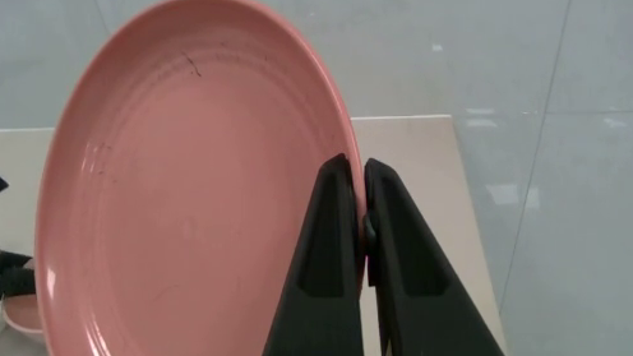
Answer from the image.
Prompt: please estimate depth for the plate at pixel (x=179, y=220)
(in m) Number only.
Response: 0.172

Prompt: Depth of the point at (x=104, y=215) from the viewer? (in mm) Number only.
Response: 185

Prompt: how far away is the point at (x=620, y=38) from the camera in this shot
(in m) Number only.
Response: 0.625

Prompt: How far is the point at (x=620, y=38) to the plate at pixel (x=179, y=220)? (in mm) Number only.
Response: 734

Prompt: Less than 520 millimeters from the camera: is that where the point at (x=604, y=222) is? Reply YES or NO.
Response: NO

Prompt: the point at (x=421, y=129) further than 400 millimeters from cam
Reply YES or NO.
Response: YES

